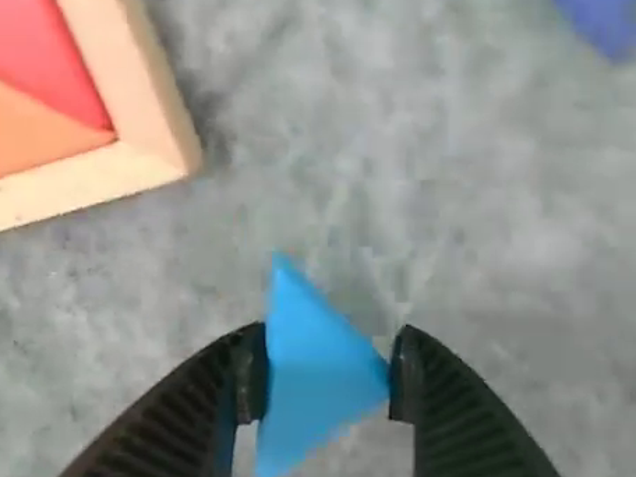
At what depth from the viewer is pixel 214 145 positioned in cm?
12.2

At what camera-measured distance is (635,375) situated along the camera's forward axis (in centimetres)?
13.9

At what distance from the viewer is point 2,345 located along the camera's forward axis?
149mm

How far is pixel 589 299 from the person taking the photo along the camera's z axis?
131 mm

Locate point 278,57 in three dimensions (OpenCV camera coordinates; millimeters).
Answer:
(-7, -32, 113)

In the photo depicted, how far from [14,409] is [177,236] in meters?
0.07

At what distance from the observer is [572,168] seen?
0.387ft

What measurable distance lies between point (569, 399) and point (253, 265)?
79 millimetres

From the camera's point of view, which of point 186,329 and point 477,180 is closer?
point 477,180

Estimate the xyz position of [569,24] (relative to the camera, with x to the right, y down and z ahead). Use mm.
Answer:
(43, -36, 106)

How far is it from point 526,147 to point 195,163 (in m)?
0.06

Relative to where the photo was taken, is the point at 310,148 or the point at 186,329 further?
the point at 186,329

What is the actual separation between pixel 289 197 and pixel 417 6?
0.04m

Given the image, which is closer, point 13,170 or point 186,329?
point 13,170

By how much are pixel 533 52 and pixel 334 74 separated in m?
0.04

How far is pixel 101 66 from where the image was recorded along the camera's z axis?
4.22 inches

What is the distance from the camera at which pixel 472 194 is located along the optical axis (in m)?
0.12

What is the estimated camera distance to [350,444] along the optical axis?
0.15 metres

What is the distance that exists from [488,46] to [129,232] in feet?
0.26

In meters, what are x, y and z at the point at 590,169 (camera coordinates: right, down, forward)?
(0.052, -0.013, 0.118)

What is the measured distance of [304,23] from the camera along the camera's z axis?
11.0 cm
